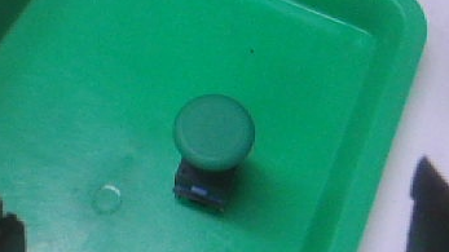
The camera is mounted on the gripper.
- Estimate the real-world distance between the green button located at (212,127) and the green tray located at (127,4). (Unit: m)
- 0.148 meters
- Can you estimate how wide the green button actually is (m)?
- 0.036 meters
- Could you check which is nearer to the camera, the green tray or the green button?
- the green button
